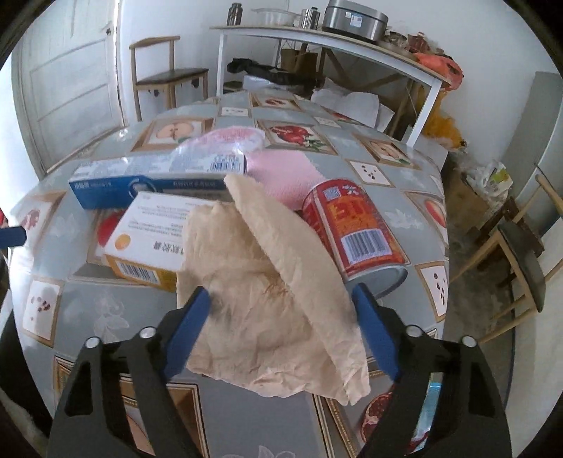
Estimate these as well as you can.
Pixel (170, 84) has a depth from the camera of 90.1 centimeters.
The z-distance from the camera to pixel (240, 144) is 21.8 centimeters.
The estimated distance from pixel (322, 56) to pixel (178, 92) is 132.9 centimeters.
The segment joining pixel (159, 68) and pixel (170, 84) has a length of 45.9 centimeters.
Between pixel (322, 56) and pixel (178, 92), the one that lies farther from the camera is pixel (322, 56).
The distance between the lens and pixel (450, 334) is 61.8 centimeters.
